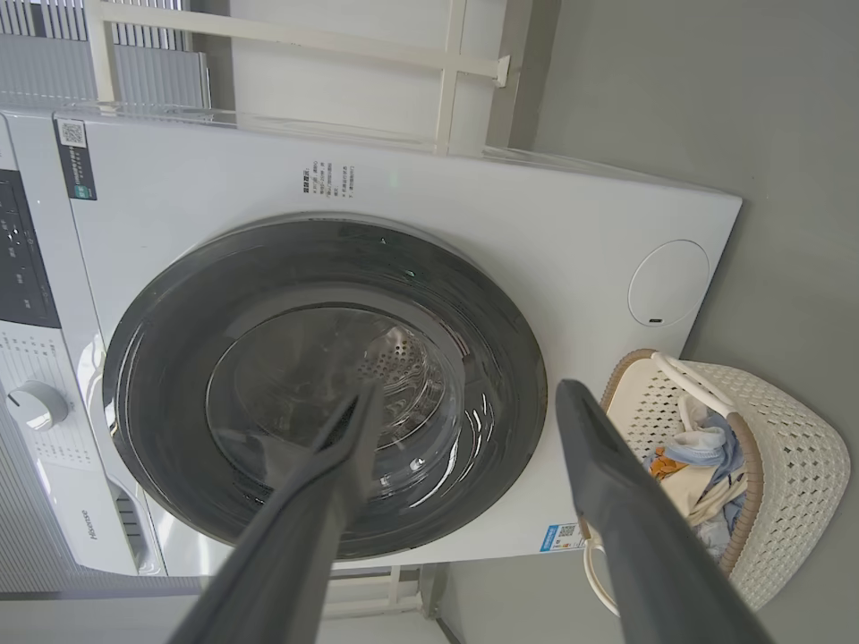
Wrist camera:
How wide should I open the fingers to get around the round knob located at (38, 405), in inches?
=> 2.2 inches
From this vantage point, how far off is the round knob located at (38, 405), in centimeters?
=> 44.3 centimeters
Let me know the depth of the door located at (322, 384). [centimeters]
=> 53.2 centimeters
